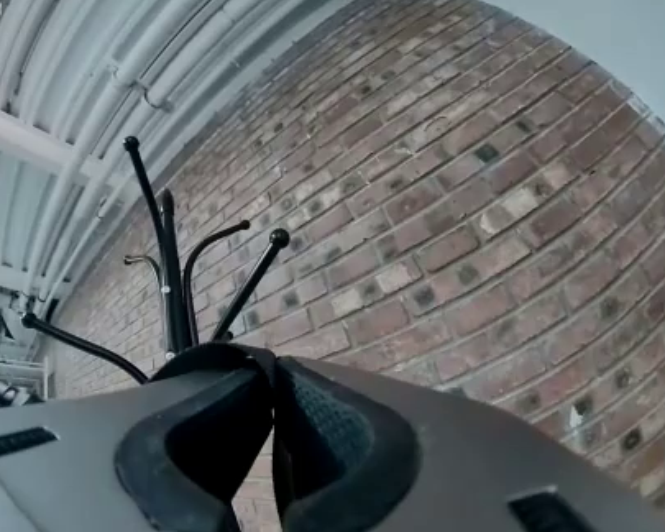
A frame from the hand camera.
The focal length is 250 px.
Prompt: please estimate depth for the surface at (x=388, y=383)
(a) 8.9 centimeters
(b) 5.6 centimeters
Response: a

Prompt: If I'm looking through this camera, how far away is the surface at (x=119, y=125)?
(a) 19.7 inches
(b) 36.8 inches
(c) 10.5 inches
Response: b

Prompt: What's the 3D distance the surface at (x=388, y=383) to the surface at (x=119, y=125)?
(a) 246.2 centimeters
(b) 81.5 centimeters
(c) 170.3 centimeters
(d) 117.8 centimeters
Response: c

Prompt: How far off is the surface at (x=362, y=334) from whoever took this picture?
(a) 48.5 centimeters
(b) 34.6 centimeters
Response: a

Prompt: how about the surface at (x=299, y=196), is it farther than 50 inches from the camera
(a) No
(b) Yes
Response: a

